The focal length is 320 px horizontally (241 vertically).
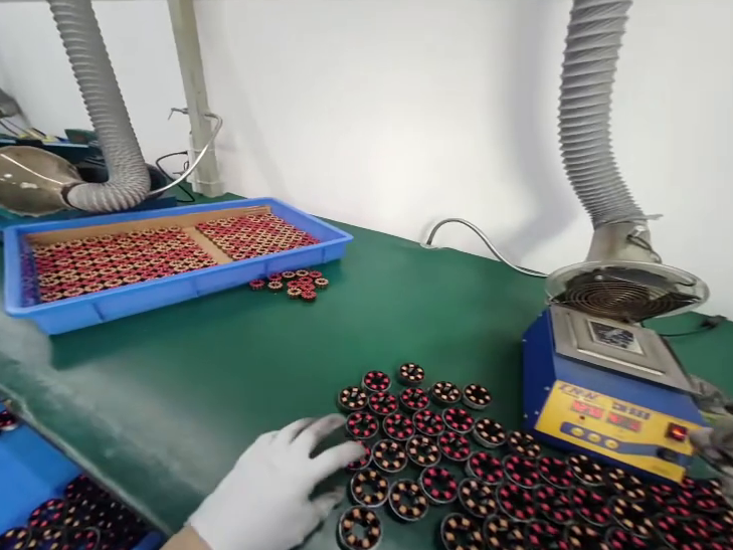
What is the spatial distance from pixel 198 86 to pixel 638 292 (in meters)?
1.097

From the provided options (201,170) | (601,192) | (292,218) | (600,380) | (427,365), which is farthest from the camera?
(201,170)

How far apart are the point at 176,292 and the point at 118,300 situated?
0.263ft

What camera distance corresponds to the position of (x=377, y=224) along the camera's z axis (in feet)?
3.070

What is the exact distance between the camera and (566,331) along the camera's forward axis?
45.1 cm

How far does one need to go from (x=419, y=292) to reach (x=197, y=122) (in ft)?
2.809

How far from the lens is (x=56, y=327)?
0.444 metres

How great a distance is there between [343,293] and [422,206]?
16.15 inches

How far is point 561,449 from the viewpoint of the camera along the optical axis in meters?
0.385

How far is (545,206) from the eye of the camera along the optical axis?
0.744 metres

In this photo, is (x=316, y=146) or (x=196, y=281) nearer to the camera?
(x=196, y=281)

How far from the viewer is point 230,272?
0.561m

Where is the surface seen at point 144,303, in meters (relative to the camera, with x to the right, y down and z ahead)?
(-0.352, 0.060, 0.489)

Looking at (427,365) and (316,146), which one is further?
(316,146)

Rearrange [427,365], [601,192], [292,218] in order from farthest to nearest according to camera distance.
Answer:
1. [292,218]
2. [601,192]
3. [427,365]

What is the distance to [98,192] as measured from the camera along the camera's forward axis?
21.64 inches

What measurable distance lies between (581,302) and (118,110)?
0.957 metres

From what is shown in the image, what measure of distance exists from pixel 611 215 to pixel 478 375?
42.1 centimetres

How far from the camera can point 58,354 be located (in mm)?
437

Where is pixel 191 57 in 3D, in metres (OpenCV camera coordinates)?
(-0.426, -0.700, 0.726)

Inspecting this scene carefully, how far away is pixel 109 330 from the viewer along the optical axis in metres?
0.472

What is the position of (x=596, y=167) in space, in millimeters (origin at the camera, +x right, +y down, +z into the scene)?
(378, -236, 546)
